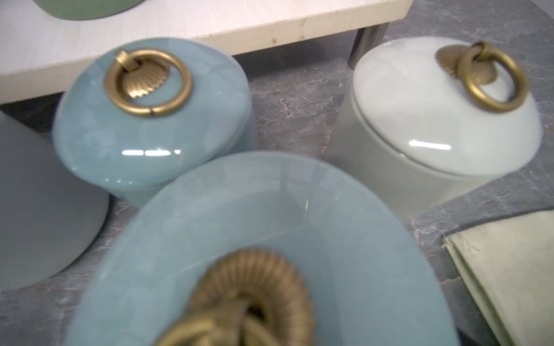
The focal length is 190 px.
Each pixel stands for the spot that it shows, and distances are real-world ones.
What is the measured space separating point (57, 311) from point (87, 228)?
0.141ft

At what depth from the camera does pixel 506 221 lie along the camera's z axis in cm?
13.4

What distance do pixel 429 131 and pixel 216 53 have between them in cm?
8.9

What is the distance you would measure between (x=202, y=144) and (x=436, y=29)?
1.110 feet

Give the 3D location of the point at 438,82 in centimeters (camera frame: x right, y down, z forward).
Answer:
(5.9, -3.0, 7.1)

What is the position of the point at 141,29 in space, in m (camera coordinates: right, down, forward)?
(-0.088, -0.083, 0.124)

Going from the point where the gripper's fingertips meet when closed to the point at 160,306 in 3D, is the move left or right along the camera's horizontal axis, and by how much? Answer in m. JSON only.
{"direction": "left", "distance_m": 0.029}

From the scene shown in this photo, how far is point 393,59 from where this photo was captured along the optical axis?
0.274ft

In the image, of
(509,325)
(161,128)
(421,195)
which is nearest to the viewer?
(161,128)

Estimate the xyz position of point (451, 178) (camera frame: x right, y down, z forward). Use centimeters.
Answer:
(6.3, 0.3, 7.1)

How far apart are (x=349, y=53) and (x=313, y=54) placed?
0.042 meters

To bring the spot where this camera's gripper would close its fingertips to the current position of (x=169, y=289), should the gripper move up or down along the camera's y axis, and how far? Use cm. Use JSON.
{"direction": "up", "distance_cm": 2.3}

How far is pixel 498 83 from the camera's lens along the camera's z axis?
71mm

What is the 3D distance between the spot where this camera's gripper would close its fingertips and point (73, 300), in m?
0.121

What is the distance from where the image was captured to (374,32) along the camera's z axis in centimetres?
17.2

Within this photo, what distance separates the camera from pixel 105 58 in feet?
0.250

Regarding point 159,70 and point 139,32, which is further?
point 139,32

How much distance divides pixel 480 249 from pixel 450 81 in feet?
0.382

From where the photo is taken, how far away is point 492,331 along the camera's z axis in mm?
111

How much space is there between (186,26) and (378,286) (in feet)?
0.530

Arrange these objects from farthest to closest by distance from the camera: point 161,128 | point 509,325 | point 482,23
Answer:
point 482,23 → point 509,325 → point 161,128

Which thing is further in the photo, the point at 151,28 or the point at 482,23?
the point at 482,23

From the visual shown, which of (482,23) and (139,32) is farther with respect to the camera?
(482,23)

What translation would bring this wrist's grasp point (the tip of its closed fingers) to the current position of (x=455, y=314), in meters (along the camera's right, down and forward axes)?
(0.104, 0.030, 0.019)

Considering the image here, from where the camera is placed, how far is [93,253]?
0.122 metres

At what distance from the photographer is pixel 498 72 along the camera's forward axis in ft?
0.239

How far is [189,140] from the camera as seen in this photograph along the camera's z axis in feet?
0.210
